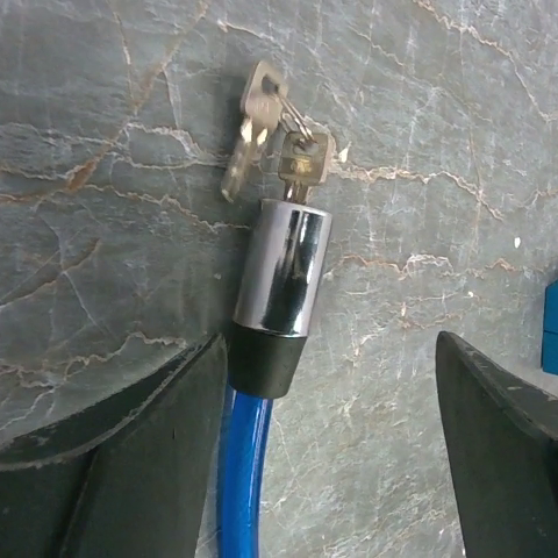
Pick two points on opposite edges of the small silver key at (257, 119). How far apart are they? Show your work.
True size ≈ 3.9 cm
Edges: (241, 186), (271, 66)
Apparent size = √((271 − 241)² + (186 − 66)²) = 124 px
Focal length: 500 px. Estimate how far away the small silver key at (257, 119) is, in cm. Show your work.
Depth = focal length × true size ÷ apparent size = 500 × 3.9 ÷ 124 = 15.7 cm
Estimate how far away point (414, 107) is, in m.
0.211
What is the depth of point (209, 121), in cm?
14.7
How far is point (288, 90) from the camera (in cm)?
16.4
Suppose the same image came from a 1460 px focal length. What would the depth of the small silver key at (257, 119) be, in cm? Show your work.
Depth = focal length × true size ÷ apparent size = 1460 × 3.9 ÷ 124 = 45.9 cm
